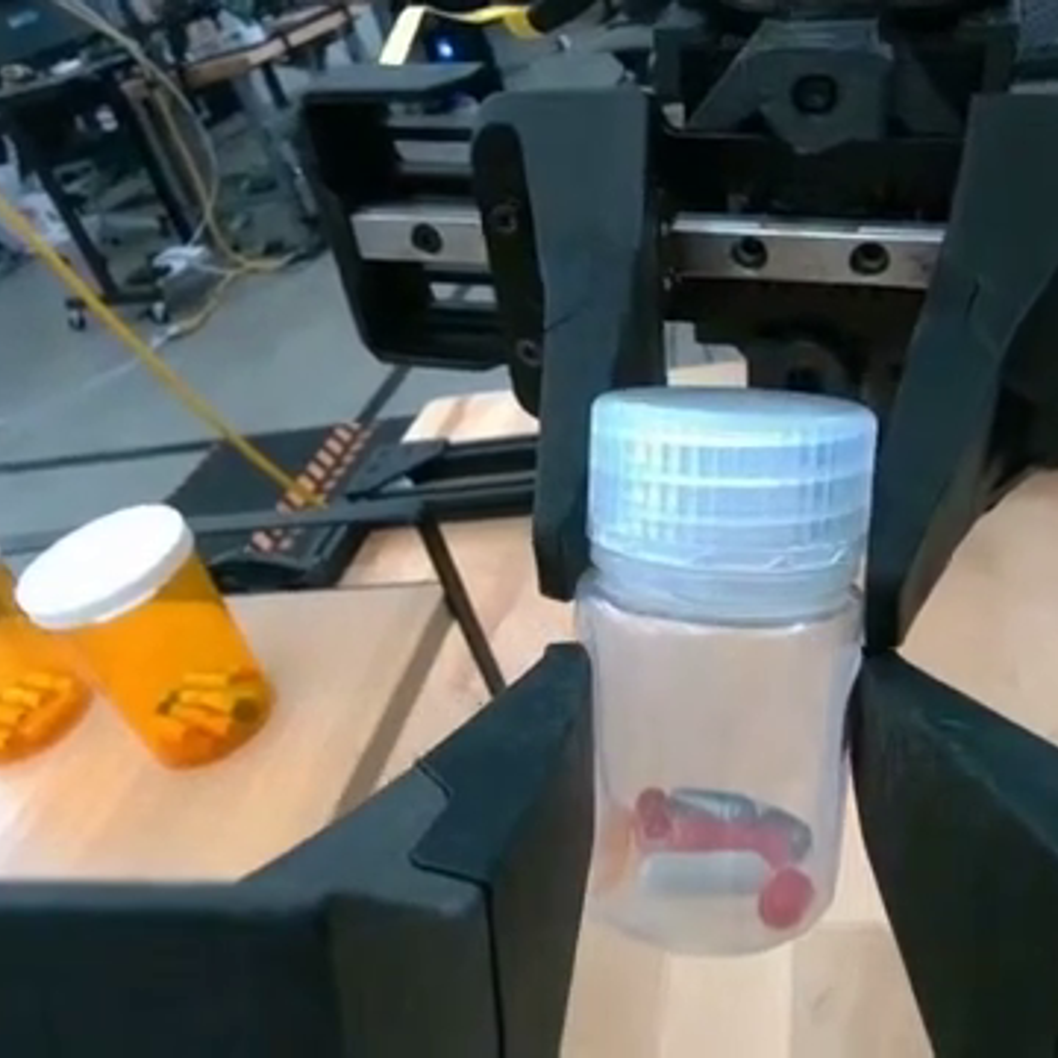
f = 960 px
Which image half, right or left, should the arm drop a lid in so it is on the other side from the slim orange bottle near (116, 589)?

right

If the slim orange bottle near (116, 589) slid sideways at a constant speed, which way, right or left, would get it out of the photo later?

right

